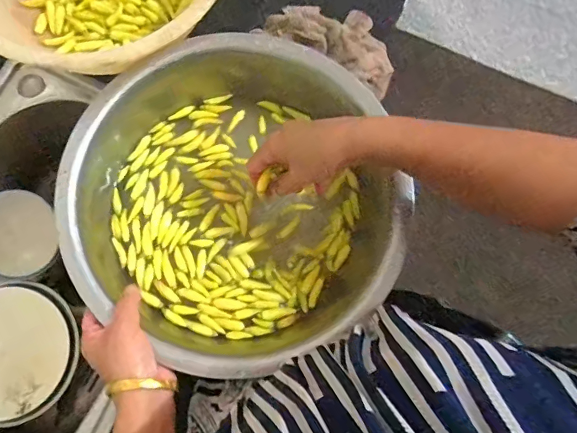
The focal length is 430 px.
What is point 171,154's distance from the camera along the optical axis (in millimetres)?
499

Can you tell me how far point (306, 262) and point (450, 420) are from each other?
275 mm

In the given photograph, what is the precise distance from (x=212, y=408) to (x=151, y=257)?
16.9 cm

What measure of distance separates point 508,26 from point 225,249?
137.4 cm

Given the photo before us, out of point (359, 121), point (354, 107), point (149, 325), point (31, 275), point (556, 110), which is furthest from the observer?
point (556, 110)

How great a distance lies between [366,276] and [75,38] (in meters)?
0.43

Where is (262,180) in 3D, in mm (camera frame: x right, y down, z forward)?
(-28, -36, 426)

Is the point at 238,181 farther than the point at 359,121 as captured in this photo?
Yes

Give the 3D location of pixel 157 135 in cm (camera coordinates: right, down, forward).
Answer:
(-15.7, -9.6, 49.9)

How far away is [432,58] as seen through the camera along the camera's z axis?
137.6 centimetres

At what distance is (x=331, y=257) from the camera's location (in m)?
0.49

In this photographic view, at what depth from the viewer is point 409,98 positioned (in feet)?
4.63

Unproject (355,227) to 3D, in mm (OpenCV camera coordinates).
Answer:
(72, 13, 503)

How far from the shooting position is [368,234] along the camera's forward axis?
497 mm

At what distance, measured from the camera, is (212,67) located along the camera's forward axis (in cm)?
54.0

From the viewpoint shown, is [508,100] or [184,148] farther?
[508,100]

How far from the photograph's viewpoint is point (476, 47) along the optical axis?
1442mm

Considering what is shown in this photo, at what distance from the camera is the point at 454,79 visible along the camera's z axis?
1.38 metres

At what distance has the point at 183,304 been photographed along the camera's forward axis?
17.69 inches

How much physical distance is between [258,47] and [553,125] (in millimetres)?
1224

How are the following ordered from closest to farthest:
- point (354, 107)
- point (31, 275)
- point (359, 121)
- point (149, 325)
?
point (359, 121)
point (149, 325)
point (354, 107)
point (31, 275)

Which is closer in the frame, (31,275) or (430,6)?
(31,275)

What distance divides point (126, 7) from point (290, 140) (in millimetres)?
274
